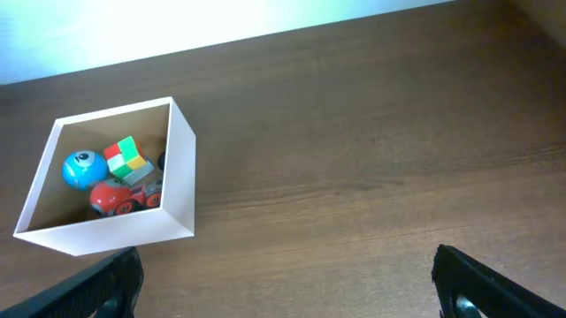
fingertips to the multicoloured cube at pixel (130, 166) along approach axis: 13 in
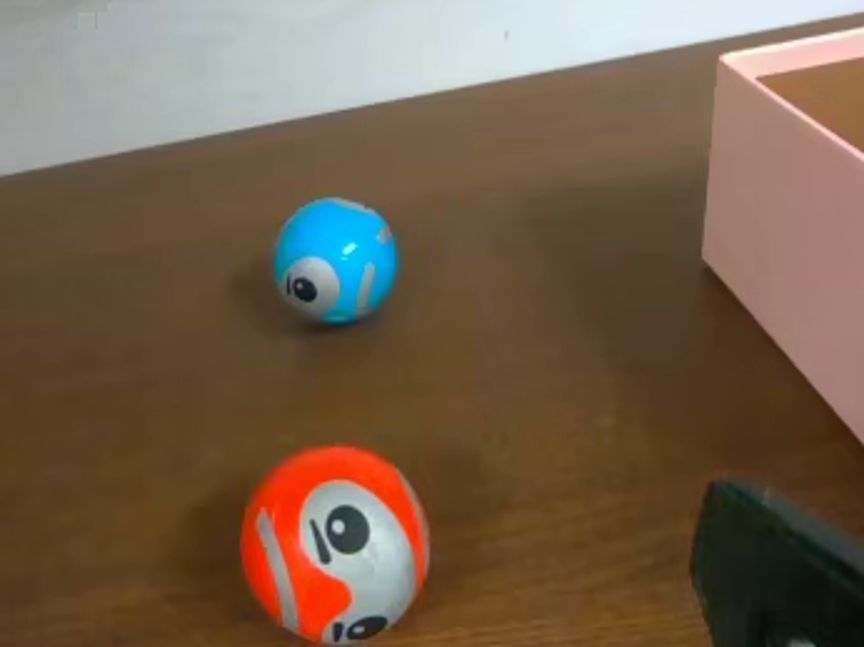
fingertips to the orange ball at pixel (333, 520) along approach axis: 4 in
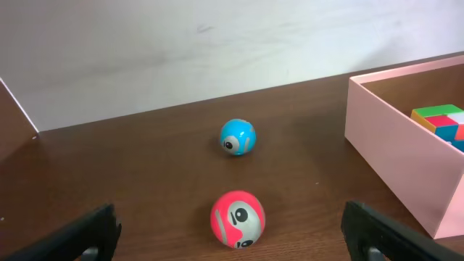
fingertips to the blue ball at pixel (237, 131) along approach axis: 10 in
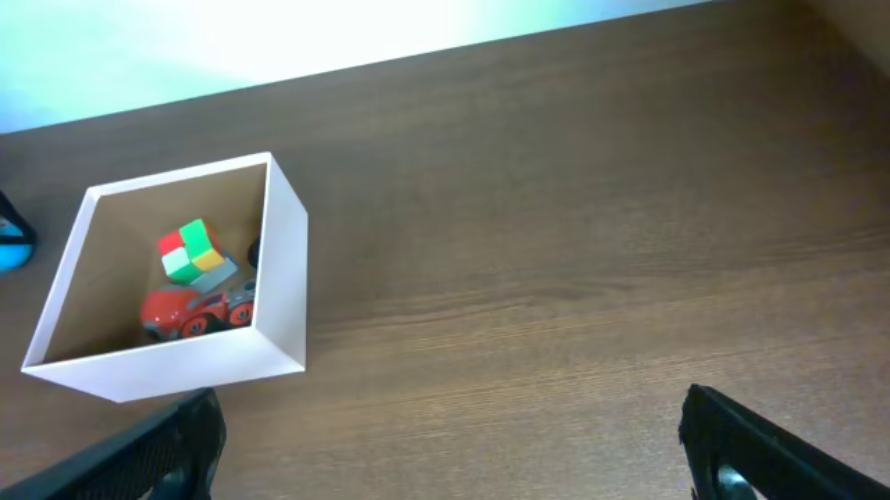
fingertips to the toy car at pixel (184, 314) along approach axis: 11 in
